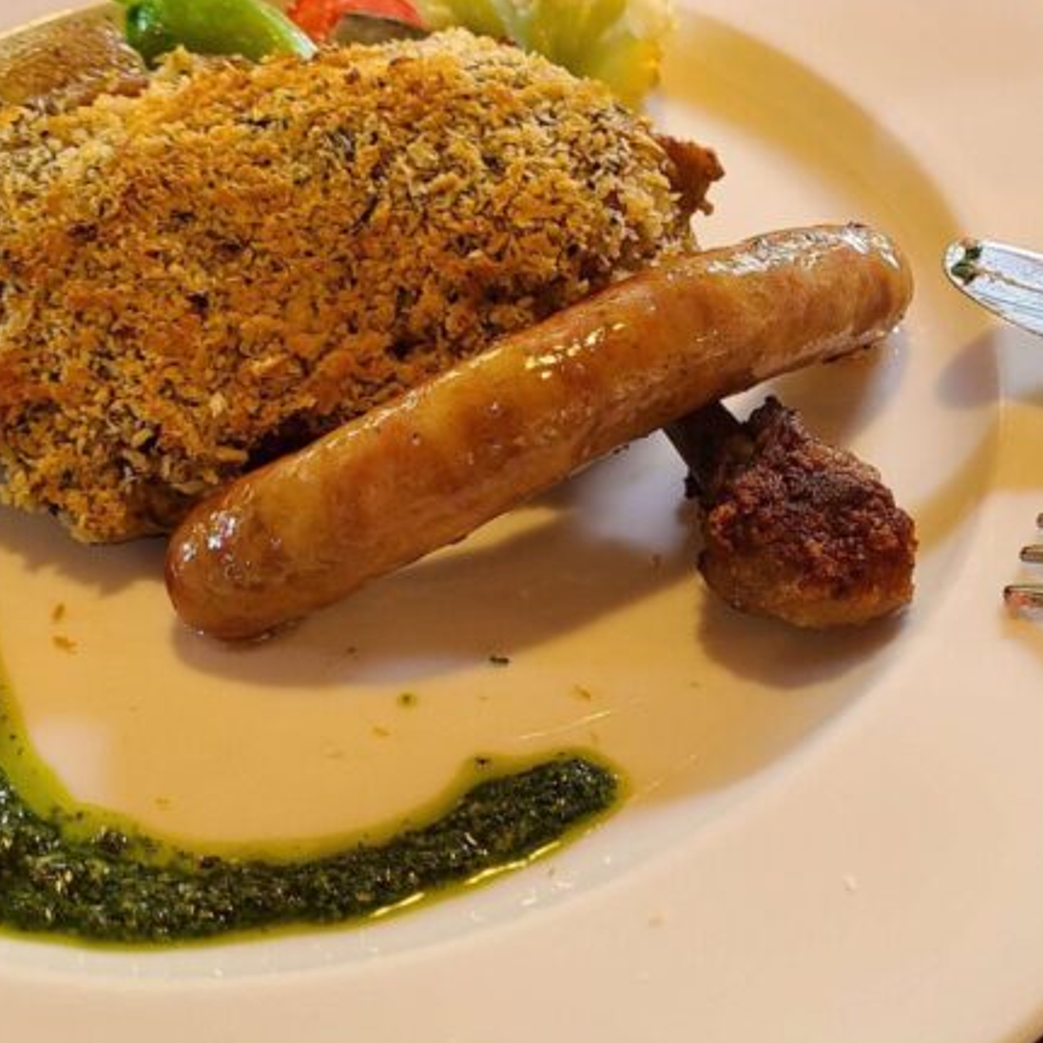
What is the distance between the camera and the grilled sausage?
30.3 cm
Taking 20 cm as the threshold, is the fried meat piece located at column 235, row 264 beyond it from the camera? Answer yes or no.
Yes
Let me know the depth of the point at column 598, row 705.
31.3 cm
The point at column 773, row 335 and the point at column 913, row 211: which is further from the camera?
The point at column 913, row 211
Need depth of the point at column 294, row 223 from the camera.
32.4 cm
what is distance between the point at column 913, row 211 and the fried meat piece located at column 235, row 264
11.5 cm
